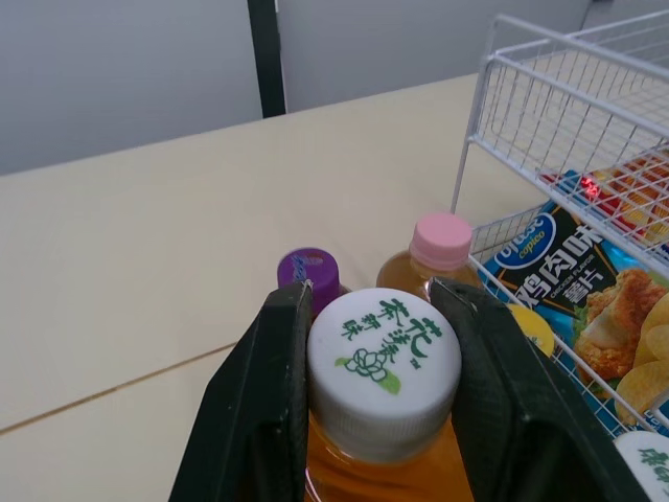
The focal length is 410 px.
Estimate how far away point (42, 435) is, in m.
0.286
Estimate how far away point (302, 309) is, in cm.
8.5
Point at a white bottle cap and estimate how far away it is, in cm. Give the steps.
Location: (382, 349)
Edge pixels: (384, 289), (384, 462)
Apparent span = 462 - 289 = 173 px
Physical span ≈ 3.4 cm
Depth = focal length · physical span / apparent span = 410 · 3.4 / 173 = 8.1 cm
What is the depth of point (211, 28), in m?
0.645
